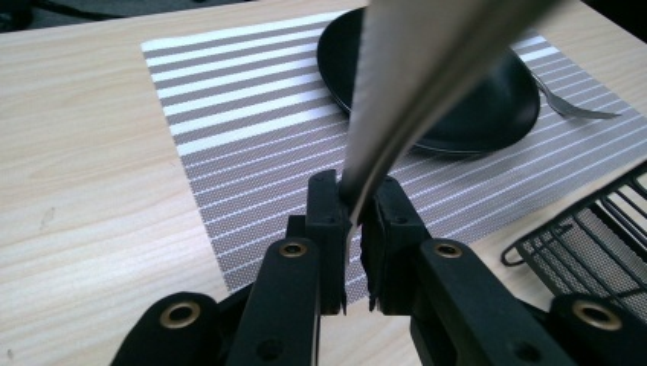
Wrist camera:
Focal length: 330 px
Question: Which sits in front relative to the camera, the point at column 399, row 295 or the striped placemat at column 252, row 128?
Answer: The point at column 399, row 295.

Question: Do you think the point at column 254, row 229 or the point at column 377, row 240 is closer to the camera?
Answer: The point at column 377, row 240.

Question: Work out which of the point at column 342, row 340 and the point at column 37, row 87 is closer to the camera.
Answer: The point at column 342, row 340.

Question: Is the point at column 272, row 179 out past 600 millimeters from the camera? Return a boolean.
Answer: False

